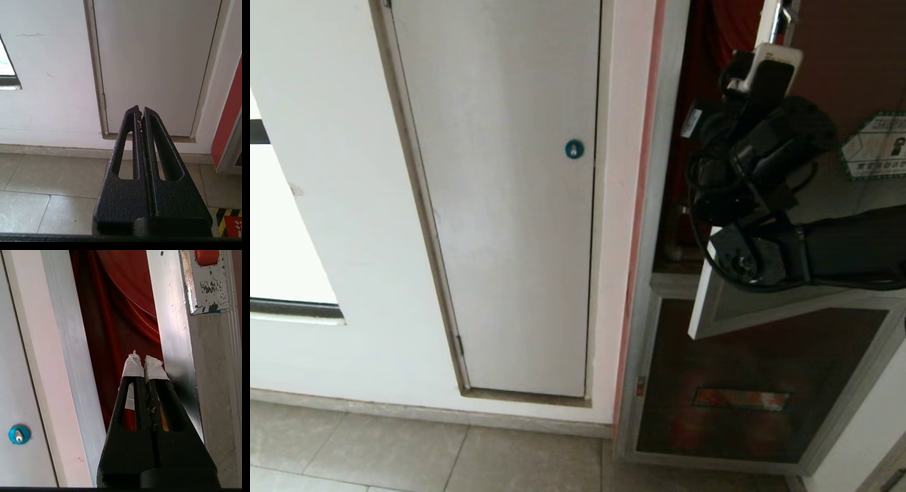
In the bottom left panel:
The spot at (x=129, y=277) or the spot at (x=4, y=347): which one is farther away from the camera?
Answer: spot at (x=4, y=347)
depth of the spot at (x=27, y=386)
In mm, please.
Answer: 528
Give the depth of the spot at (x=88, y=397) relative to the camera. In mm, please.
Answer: 312
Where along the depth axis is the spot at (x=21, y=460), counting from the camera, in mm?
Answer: 536
